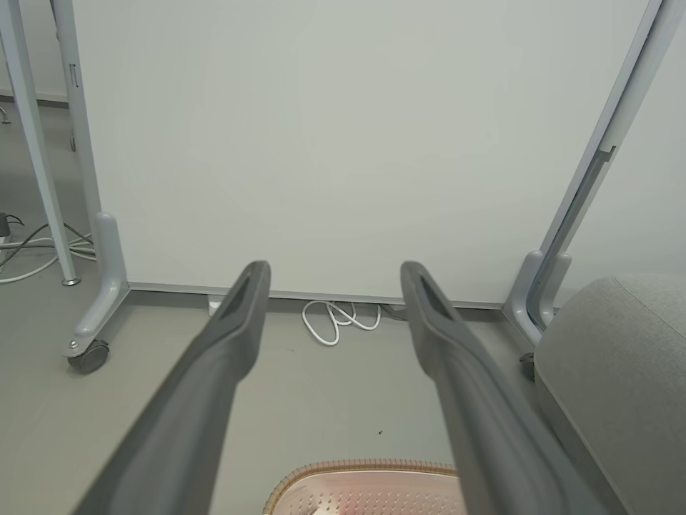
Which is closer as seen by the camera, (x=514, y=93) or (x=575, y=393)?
(x=575, y=393)

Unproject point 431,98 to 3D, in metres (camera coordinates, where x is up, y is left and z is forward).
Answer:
(0.291, -0.163, 0.622)

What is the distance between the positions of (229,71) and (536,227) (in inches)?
28.00

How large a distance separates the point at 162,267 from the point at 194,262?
0.071m

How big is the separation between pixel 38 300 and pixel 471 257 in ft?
3.306

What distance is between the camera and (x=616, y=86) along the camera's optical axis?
2.088 feet

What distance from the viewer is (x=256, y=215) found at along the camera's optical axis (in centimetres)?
71.0

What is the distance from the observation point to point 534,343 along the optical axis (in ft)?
2.658

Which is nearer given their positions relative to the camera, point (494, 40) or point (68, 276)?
point (494, 40)

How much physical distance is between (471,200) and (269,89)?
1.510 feet

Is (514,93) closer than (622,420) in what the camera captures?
No

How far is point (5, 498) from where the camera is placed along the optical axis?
0.457 metres

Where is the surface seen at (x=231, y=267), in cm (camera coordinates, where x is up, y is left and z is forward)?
(-2.3, 24.6, 76.9)

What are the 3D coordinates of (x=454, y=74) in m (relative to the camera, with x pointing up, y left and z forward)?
(0.326, -0.198, 0.603)

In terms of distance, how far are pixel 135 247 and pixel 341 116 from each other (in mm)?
503

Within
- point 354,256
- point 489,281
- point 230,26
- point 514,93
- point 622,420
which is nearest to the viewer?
point 622,420

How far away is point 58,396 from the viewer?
23.60 inches

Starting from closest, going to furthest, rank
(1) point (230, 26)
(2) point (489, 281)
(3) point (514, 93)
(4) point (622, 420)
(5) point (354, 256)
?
1. (4) point (622, 420)
2. (1) point (230, 26)
3. (3) point (514, 93)
4. (5) point (354, 256)
5. (2) point (489, 281)

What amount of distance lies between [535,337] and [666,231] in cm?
41.9

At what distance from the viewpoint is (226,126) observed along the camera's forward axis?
61.8cm

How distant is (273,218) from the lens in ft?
2.353

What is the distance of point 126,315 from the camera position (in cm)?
78.8

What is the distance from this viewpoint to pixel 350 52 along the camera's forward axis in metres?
0.573
